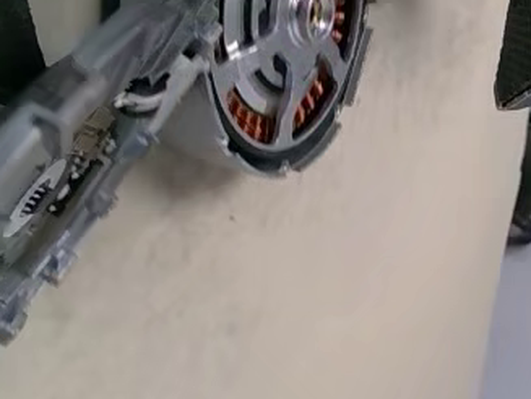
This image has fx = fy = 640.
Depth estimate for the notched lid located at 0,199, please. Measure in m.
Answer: 0.084
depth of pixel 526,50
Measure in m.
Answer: 0.082
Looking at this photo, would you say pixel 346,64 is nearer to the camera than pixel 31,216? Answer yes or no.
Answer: no
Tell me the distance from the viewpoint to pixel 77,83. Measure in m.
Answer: 0.087
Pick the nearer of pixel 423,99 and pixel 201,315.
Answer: pixel 201,315
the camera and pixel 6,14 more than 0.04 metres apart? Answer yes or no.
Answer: yes
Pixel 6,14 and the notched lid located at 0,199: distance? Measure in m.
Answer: 0.025
